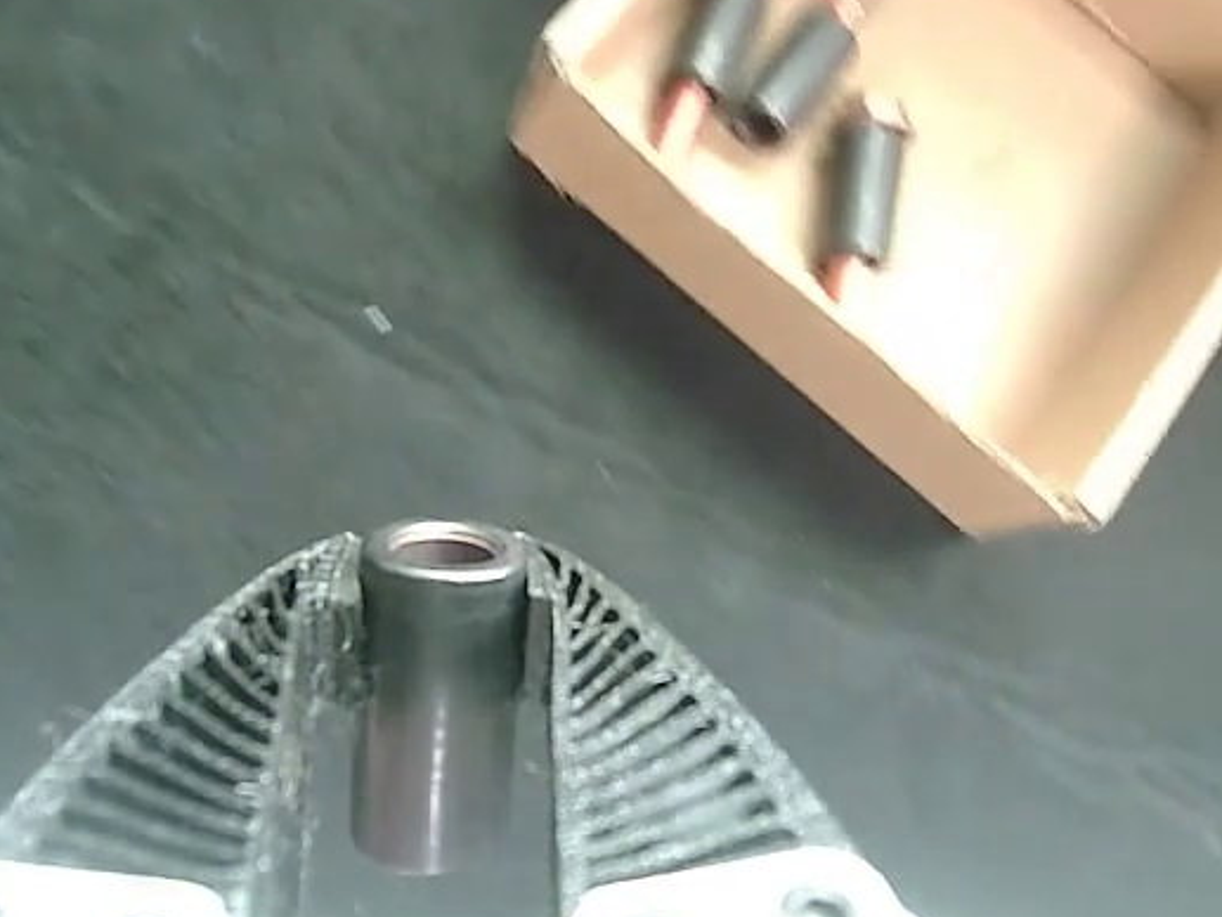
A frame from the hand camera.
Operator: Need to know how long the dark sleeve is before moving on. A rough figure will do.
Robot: 0.04 meters or so.
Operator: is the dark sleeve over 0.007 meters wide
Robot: Yep.
